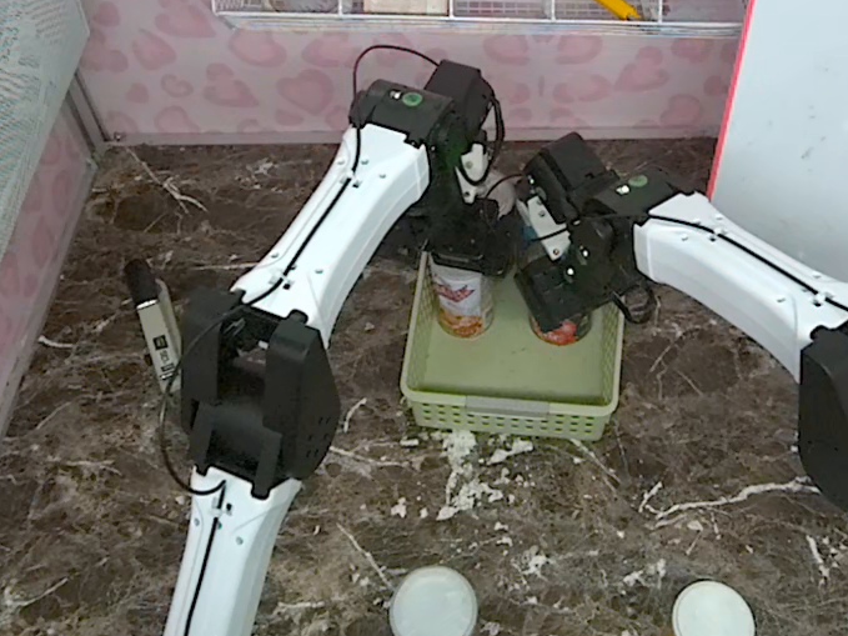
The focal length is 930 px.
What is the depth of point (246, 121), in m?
1.259
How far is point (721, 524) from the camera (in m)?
0.901
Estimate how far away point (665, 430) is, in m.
0.964
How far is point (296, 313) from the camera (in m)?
0.603
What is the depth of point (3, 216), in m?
0.858
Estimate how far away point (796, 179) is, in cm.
94.9
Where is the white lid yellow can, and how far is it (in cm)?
(435, 610), 71.7 cm
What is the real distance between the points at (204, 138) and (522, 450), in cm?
63.4
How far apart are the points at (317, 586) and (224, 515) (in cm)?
27.9
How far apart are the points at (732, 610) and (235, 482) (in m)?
0.430
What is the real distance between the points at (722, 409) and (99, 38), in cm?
86.0
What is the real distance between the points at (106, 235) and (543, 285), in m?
0.576
